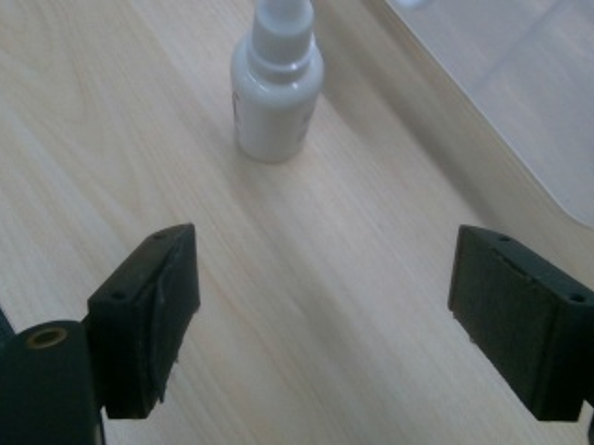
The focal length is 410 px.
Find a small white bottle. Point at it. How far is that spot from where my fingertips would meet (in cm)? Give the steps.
Where the fingertips would meet: at (318, 245), depth ≈ 11.2 cm
Small white bottle: at (277, 60), depth ≈ 12.1 cm
Forward = object depth − fingertip depth = 12.1 − 11.2 = 0.9 cm
Right of the fingertips ≈ -1.2 cm
Down from the fingertips ≈ -5.5 cm
Distance = √(forward² + right² + down²) = √(0.9² + (-1.2)² + (-5.5)²) = 5.7 cm
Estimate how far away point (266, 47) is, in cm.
11.8
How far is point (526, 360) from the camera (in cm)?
7.5
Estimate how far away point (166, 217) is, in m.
0.165
